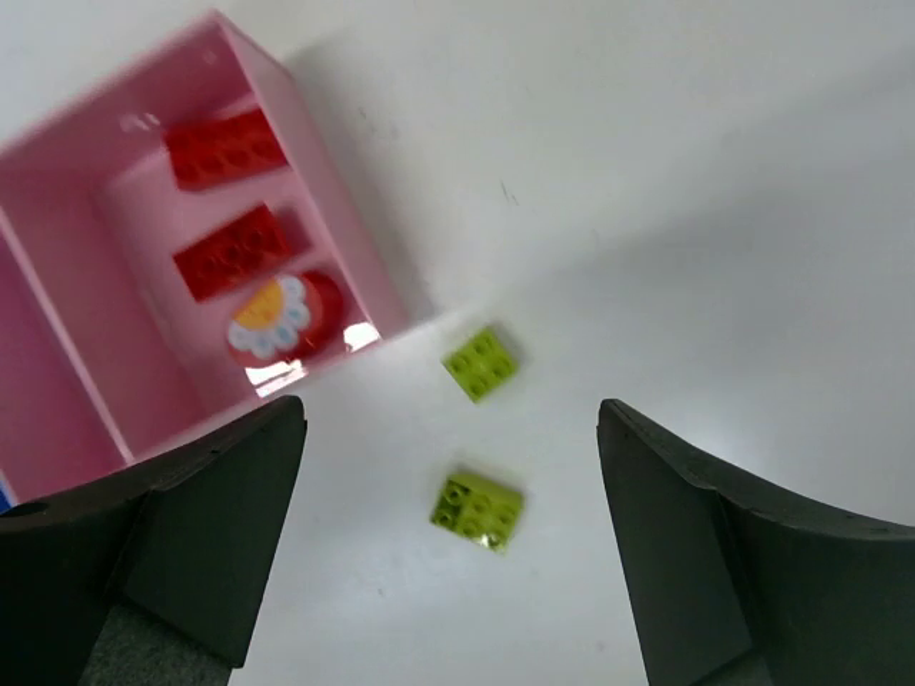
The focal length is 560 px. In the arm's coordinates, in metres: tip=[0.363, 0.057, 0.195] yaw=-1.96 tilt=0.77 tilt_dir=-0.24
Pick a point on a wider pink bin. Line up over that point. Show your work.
Wider pink bin: at (122, 370)
Going straight down, the gripper lands at: (504, 341)
Offset right in the picture: about -0.202 m
Offset up in the picture: about -0.015 m
Picture right, in the arm's axes = (cos(yaw), sin(yaw)) = (cos(-1.96), sin(-1.96)) = (-0.379, -0.925)
Picture up, in the arm's axes = (-sin(yaw), cos(yaw)) = (0.925, -0.379)
Move = offset right * picture right + offset up * picture up = -0.202 * (-0.379, -0.925) + (-0.015) * (0.925, -0.379) = (0.063, 0.193) m
Goal = tip + move = (0.363, 0.057) + (0.063, 0.193) = (0.426, 0.250) m
Length of the move = sqrt(0.063^2 + 0.193^2) = 0.203 m
Lined up before the move (within 0.02 m)? 0.203 >= 0.02, so no
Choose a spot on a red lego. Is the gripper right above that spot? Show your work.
Red lego: at (246, 246)
Going straight down, the gripper lands at: (504, 341)
Offset right in the picture: about -0.143 m
Offset up in the picture: about 0.053 m
Picture right, in the arm's axes = (cos(yaw), sin(yaw)) = (cos(-1.96), sin(-1.96)) = (-0.379, -0.925)
Picture up, in the arm's axes = (-sin(yaw), cos(yaw)) = (0.925, -0.379)
Move = offset right * picture right + offset up * picture up = -0.143 * (-0.379, -0.925) + 0.053 * (0.925, -0.379) = (0.103, 0.112) m
Goal = tip + move = (0.363, 0.057) + (0.103, 0.112) = (0.466, 0.169) m
Length of the move = sqrt(0.103^2 + 0.112^2) = 0.152 m
Lined up (within 0.02 m)? 0.152 >= 0.02, so no
